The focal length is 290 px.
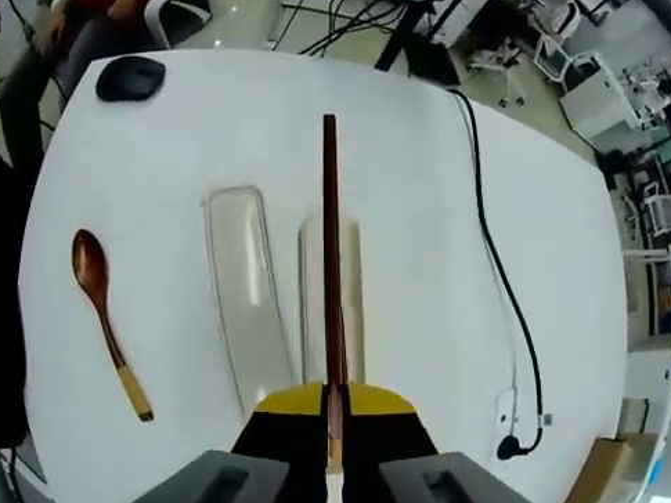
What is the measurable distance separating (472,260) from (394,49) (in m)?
0.501

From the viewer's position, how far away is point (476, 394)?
0.961ft

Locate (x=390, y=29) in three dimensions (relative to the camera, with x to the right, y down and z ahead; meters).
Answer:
(0.389, -1.517, 1.554)

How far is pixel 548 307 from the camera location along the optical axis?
1.185 ft

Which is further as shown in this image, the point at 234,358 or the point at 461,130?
the point at 461,130

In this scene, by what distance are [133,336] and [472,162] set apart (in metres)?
0.456

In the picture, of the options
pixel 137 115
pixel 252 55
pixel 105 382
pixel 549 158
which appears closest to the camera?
pixel 105 382

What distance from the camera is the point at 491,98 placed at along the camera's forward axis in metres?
1.632

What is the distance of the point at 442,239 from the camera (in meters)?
0.322

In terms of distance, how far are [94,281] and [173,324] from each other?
0.290 ft

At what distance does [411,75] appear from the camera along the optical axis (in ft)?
4.667

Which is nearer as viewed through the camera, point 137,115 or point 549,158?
point 137,115

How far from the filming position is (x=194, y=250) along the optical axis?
0.244 meters

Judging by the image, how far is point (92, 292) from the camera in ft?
0.644

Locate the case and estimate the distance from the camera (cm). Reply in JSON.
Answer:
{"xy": [316, 304], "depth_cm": 25.8}

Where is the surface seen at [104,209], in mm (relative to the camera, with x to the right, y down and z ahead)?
(-229, -43, 223)

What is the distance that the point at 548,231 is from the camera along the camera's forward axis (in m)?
0.398

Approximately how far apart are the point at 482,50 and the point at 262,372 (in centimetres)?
232.7
